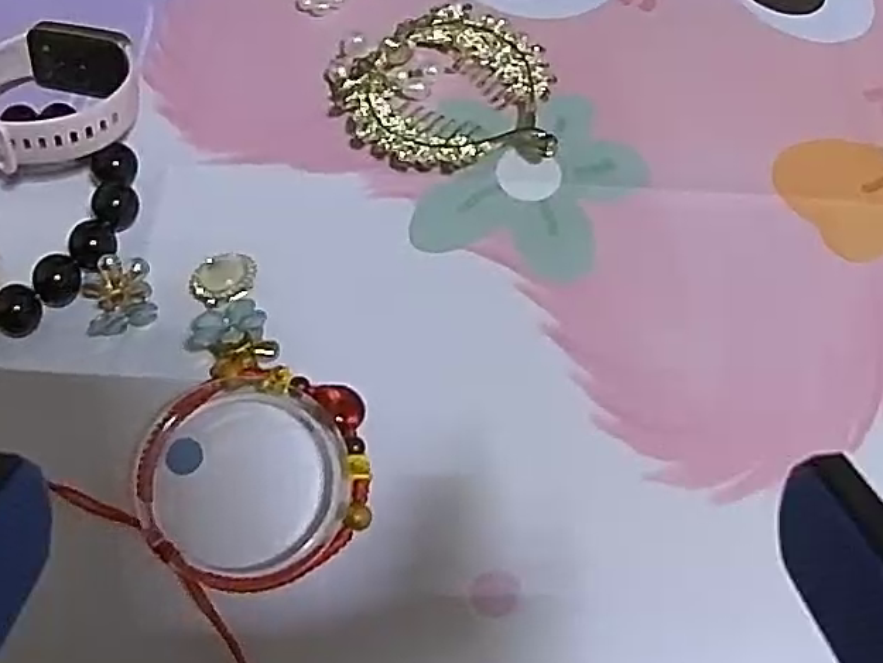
the gold hair clip at (x=379, y=85) width (metres) = 0.08
real distance the gold hair clip at (x=379, y=85) to the pink-strapped smartwatch at (x=79, y=60) (metres) = 0.11
